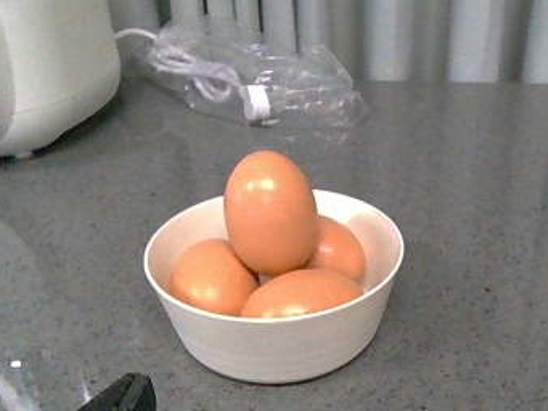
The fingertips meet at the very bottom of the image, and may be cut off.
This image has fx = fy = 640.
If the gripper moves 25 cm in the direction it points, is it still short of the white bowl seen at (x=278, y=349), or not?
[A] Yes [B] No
B
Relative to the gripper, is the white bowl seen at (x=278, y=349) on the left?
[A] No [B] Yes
B
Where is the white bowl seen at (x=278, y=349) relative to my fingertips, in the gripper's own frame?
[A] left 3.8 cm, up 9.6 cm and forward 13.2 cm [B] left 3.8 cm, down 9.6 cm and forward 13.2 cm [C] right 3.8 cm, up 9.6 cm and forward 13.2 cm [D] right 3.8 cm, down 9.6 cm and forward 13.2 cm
B
